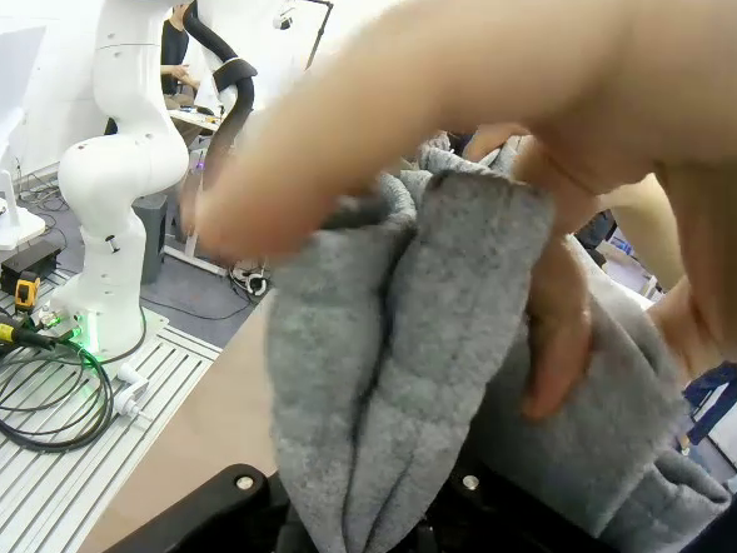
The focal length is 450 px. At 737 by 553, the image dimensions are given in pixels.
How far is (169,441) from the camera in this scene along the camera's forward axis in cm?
47.3

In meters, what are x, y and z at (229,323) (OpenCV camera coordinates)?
(-0.701, 0.235, 2.206)

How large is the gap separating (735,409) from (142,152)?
4.098 metres

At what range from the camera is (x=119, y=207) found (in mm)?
596

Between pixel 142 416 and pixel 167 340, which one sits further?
pixel 167 340

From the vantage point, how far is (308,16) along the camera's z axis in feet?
7.338

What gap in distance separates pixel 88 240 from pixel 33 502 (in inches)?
15.89

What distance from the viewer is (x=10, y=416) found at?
51.3 centimetres

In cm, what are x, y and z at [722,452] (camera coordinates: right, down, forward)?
(291.1, 141.4, 268.5)

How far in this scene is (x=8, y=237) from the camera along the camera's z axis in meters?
0.753

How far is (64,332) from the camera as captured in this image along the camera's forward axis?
0.663 m

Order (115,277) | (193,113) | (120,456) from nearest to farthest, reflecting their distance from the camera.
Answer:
(120,456), (115,277), (193,113)

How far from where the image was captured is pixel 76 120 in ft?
9.049

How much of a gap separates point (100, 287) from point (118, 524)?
43.3 cm

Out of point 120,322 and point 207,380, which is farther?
point 120,322

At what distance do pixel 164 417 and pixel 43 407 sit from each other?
0.683ft

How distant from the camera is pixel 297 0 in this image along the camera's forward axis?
2219 millimetres

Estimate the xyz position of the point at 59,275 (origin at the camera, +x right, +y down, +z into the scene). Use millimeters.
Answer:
(-670, -5, 824)

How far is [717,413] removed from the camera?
2396mm

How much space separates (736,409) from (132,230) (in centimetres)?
406.3

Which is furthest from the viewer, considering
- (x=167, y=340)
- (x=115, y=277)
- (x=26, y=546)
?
(x=167, y=340)

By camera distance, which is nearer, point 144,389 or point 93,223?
point 93,223

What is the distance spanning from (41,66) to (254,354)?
2.807 meters
